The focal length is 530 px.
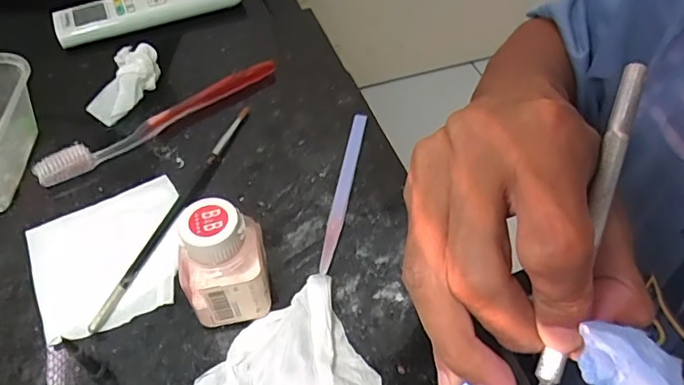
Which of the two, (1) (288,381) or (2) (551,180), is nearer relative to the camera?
(2) (551,180)

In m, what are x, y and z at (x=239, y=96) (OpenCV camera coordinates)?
(-0.082, -0.076, 0.426)

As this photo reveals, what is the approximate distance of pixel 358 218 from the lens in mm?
342

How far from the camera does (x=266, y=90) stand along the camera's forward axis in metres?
0.426

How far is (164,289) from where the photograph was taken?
0.298 metres

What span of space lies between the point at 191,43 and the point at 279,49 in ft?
0.259

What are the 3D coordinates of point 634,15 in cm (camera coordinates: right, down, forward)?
(16.8, -10.2, 30.7)

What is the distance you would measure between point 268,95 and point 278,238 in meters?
0.138

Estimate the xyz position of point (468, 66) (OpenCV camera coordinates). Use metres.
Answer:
(0.394, -0.394, 1.674)

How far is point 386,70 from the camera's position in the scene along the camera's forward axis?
160.8cm

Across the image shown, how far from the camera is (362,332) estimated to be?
29.3cm

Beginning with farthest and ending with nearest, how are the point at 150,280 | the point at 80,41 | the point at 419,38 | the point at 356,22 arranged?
the point at 419,38 > the point at 356,22 > the point at 80,41 > the point at 150,280

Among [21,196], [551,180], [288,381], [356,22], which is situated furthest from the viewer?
[356,22]

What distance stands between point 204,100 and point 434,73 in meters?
1.362

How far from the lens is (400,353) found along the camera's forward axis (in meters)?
0.285

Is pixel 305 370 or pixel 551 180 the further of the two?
pixel 305 370

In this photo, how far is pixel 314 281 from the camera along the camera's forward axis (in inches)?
11.61

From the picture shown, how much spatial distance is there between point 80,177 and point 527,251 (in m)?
0.324

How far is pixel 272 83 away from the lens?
432mm

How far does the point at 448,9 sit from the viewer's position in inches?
69.16

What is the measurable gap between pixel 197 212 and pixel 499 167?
15.1 centimetres

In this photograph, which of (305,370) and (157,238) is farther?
(157,238)

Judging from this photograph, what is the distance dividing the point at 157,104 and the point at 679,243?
1.171 ft
